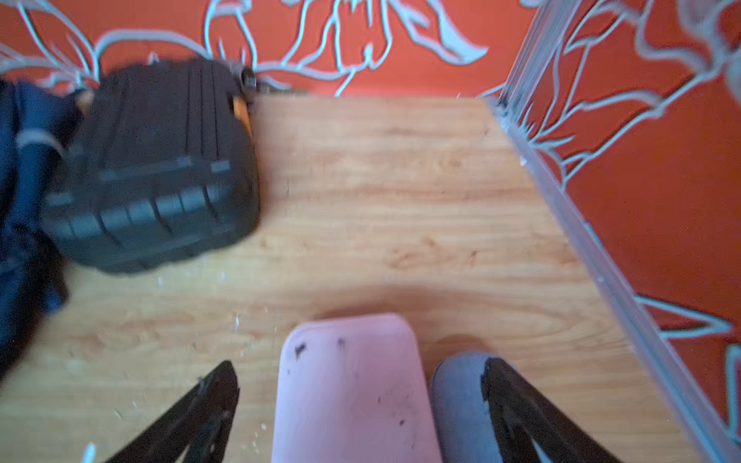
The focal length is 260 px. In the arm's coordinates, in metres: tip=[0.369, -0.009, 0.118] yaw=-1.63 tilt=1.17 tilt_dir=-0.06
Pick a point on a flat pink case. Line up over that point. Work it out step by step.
Flat pink case: pixel (352, 392)
Where the gripper would land: (357, 404)
Gap right in the picture ≈ -0.003 m
Gap up in the picture ≈ 0.005 m
Picture right, in the arm's axes = (cos(yaw), sin(yaw)) = (cos(-1.63), sin(-1.63)) = (-0.059, -0.998)
Picture up, in the arm's axes = (-sin(yaw), cos(yaw)) = (0.998, -0.059)
Move = gap right × picture right + gap up × picture up = -0.003 × (-0.059, -0.998) + 0.005 × (0.998, -0.059) = (0.005, 0.003) m
New position = tip + move = (0.369, -0.009) + (0.005, 0.003) = (0.374, -0.006) m
Distance to move = √(0.005² + 0.003²) = 0.006 m
Lined up to begin with (within 0.02 m)? 0.006 < 0.02, so yes
